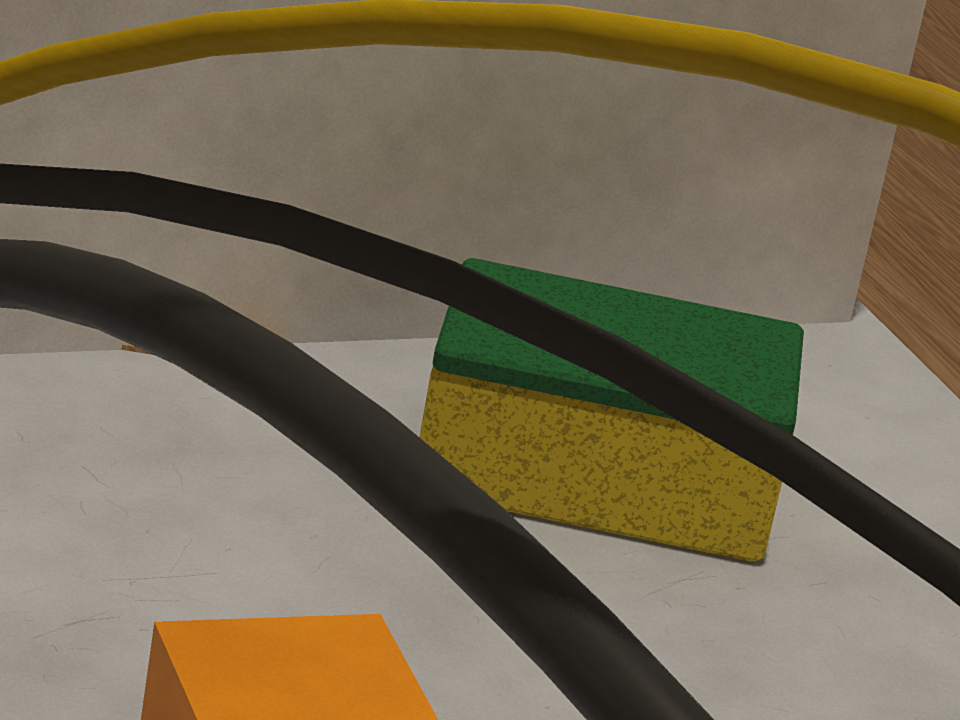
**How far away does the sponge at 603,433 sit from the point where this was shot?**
~0.803 metres

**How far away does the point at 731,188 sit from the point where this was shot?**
~0.912 metres

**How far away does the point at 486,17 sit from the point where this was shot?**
~0.443 metres

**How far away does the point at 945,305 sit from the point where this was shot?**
~2.876 metres

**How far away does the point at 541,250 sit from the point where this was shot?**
~0.898 metres

